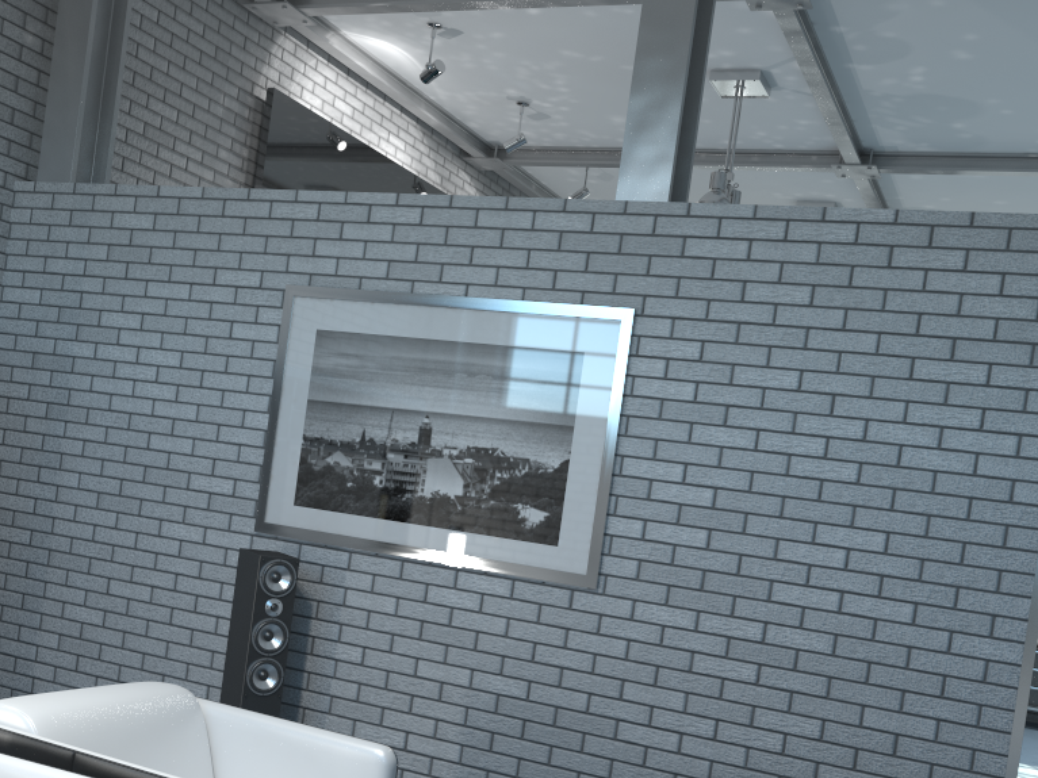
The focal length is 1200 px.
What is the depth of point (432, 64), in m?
6.893
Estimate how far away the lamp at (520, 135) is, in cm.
814.6
